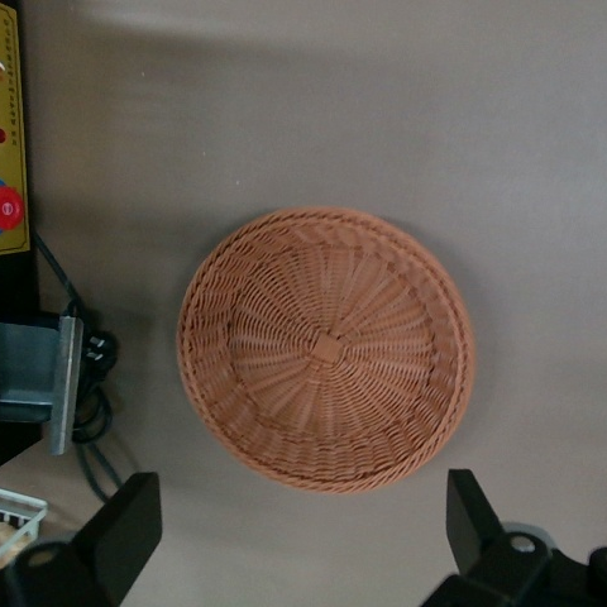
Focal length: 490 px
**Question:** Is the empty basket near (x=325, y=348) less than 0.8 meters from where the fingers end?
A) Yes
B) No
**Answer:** A)

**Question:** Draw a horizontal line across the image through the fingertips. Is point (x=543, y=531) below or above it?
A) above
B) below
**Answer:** B)

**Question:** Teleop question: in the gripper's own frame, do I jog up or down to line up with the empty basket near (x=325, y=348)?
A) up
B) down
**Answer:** B)

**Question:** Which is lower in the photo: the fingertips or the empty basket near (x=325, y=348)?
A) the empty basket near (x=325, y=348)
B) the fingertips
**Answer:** B)

